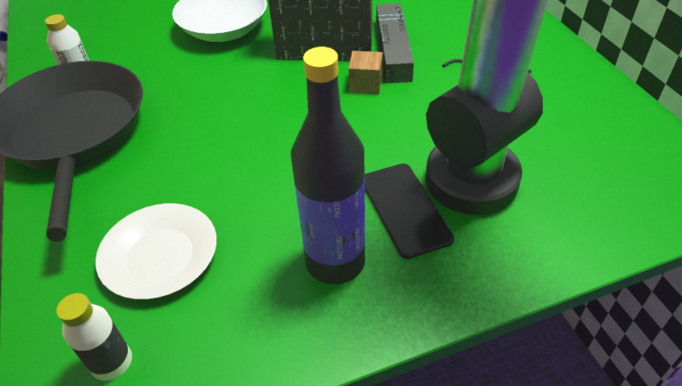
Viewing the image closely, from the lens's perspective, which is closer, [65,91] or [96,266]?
[96,266]

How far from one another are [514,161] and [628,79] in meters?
0.328

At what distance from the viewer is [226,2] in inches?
44.88

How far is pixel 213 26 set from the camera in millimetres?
1109

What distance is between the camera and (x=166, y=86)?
993 millimetres

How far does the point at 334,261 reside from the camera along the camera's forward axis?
673 millimetres

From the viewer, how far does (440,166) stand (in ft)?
2.591

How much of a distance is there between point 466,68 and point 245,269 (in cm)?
36.0

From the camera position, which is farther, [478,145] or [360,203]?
[478,145]

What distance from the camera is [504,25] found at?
588mm

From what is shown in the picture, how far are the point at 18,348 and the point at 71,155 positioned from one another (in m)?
0.279

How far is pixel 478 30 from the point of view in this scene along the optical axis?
61.2 cm

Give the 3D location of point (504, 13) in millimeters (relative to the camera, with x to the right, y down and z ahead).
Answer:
(163, -179, 578)

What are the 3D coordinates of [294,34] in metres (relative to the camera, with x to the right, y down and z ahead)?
(-0.079, -0.271, 0.991)

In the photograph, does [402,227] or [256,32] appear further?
[256,32]

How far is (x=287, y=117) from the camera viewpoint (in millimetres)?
926

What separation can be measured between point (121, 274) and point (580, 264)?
22.31 inches

